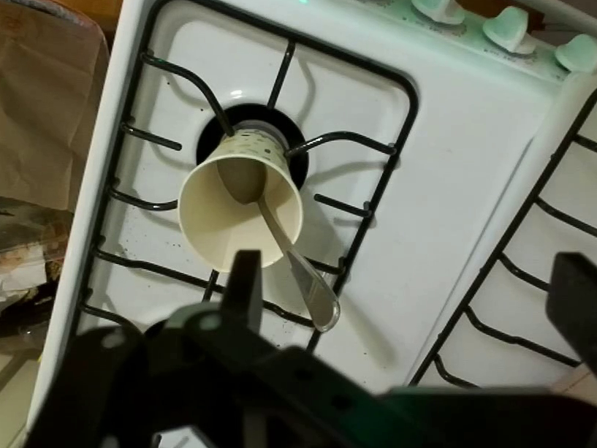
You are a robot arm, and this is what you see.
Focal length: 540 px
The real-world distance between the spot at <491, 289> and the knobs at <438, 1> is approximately 25 centimeters.
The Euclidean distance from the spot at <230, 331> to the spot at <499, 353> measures 46 centimeters.
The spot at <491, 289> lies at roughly 48 centimeters from the camera.
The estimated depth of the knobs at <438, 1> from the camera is 43 centimeters.
